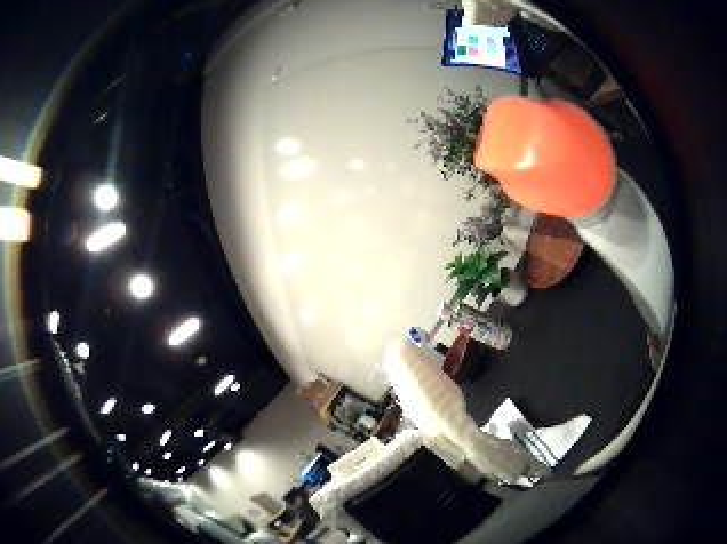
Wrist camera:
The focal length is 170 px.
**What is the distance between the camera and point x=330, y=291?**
Its depth is about 1.247 m.

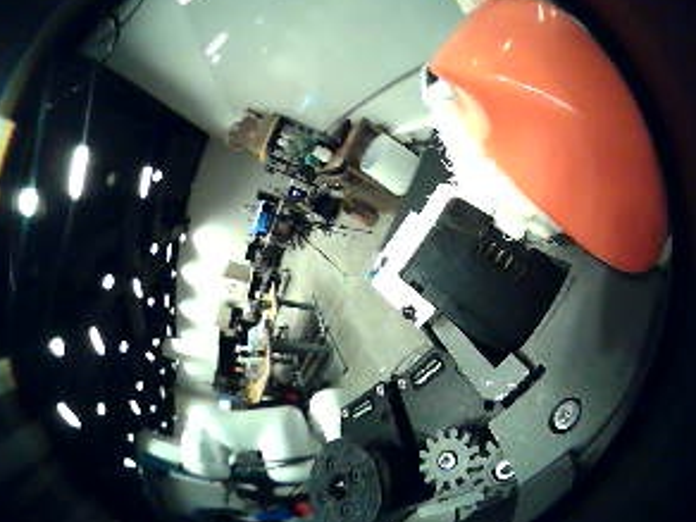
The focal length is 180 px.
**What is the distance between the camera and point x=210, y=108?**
Its depth is about 1.714 m.

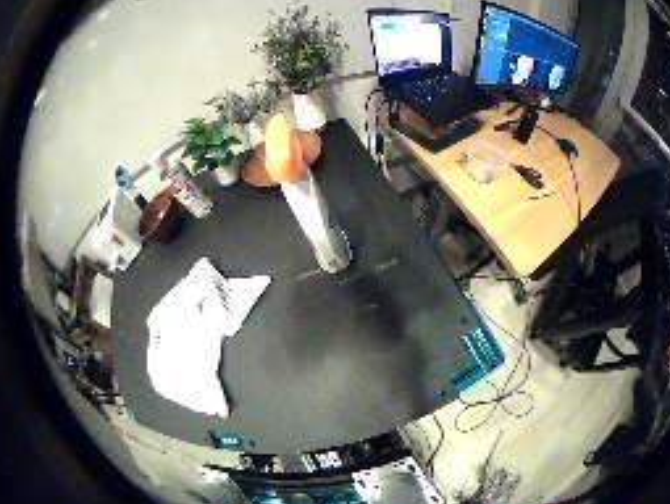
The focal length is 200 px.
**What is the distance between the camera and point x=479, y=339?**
Its depth is about 0.293 m.

